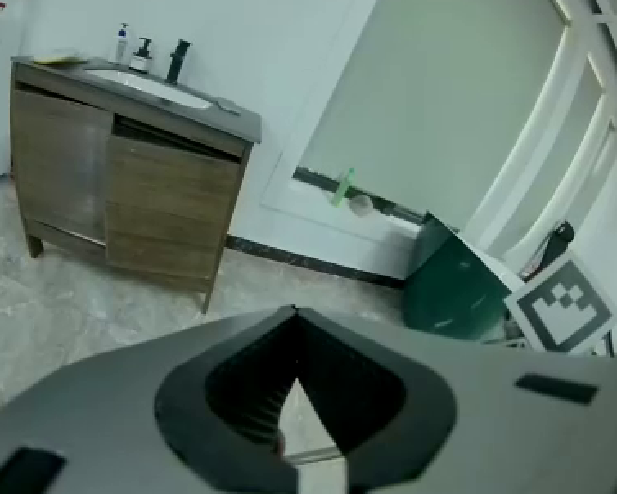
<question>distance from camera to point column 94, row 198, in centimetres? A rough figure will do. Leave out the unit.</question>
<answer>60</answer>
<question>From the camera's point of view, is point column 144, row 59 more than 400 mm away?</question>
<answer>Yes.</answer>
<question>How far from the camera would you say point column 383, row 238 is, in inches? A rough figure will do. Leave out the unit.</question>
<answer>61</answer>
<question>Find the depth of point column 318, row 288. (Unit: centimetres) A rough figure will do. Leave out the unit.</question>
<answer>150</answer>
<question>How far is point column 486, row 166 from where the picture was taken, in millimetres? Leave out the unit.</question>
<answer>1582</answer>
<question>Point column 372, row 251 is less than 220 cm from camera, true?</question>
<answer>Yes.</answer>
